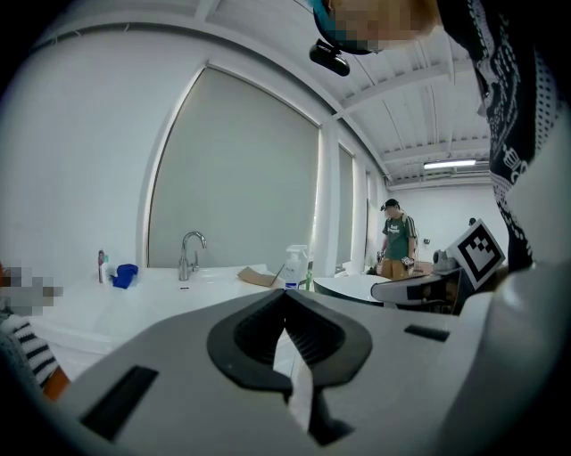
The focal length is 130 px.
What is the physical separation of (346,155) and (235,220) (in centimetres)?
224.5

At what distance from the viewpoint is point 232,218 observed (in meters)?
0.96

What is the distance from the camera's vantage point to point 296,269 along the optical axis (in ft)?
1.75

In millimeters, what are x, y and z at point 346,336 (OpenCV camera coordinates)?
(29, 51, 48)

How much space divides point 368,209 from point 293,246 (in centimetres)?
285.0

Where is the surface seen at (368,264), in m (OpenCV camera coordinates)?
(1.814, 0.848, 2.518)

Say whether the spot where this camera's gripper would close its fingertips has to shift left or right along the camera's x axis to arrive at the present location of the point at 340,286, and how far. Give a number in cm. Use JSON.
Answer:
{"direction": "right", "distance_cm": 44.3}

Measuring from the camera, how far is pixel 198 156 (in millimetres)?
785

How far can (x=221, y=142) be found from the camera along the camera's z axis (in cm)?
87.9

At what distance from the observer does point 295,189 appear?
4.462 feet

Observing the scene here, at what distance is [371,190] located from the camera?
2661 millimetres

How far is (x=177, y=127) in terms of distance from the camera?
2.173ft

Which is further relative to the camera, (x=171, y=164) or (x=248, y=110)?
(x=248, y=110)

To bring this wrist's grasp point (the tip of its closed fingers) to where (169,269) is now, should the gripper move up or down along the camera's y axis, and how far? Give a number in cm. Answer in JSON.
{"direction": "down", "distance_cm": 17.7}

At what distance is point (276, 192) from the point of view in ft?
3.96

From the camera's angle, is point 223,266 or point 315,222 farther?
point 315,222

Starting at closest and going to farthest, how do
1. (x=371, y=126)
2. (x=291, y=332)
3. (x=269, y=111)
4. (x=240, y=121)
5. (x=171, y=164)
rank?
(x=291, y=332) < (x=171, y=164) < (x=240, y=121) < (x=269, y=111) < (x=371, y=126)

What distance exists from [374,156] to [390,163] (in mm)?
600

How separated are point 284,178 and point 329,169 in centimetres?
64.2

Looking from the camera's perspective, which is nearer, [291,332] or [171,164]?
[291,332]

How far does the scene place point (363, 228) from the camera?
2135 mm

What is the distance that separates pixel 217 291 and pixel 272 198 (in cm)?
86.2

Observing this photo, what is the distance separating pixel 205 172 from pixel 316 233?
49.72 inches

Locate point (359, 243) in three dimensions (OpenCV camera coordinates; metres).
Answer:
(1.313, 0.316, 2.119)

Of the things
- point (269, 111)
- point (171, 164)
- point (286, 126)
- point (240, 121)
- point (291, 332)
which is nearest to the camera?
point (291, 332)

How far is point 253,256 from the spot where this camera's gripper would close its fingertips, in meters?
1.01

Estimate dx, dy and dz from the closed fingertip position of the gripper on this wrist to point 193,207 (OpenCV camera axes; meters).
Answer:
(-0.605, -0.174, 0.676)
